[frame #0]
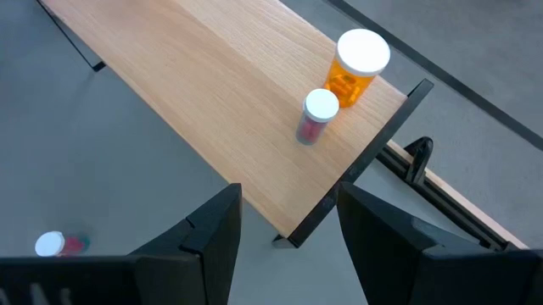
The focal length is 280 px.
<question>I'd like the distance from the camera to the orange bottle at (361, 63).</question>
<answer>0.222 m</answer>
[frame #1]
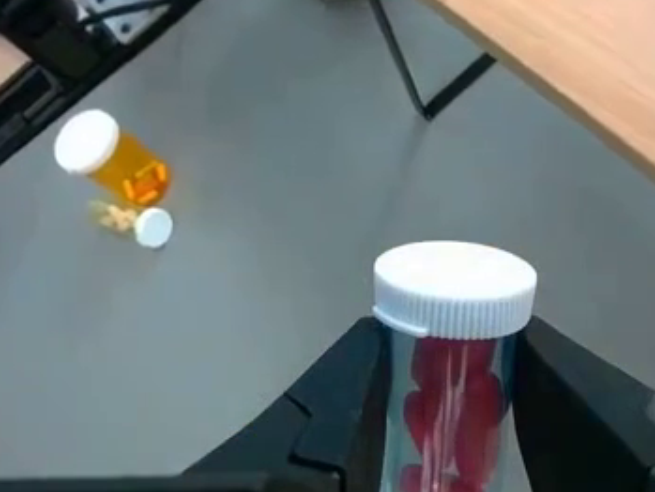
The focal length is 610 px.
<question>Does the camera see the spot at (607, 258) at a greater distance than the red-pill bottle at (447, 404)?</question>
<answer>yes</answer>
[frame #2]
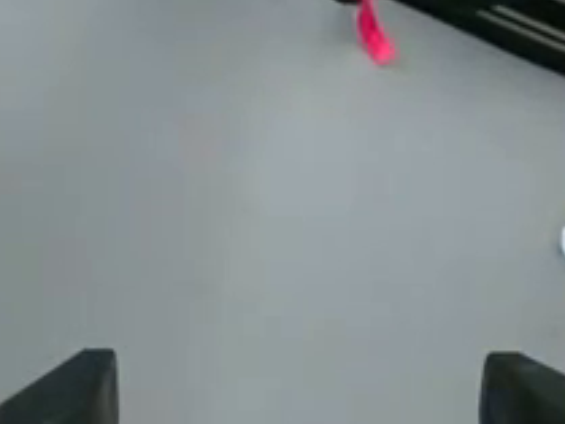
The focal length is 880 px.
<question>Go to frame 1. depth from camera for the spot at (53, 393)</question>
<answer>0.437 m</answer>
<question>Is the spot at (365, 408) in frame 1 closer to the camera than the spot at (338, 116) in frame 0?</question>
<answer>yes</answer>
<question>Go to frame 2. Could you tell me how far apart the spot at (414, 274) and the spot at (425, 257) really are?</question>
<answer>0.013 m</answer>
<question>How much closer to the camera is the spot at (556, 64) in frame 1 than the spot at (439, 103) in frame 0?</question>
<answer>1.248 m</answer>
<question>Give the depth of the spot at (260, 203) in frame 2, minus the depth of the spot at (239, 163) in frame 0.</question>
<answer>0.157 m</answer>
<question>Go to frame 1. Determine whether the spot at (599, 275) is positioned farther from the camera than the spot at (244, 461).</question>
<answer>yes</answer>
